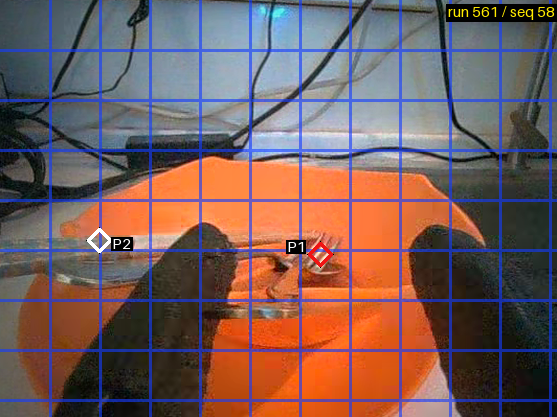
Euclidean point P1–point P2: 0.135 m
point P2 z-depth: 0.157 m
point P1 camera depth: 0.257 m
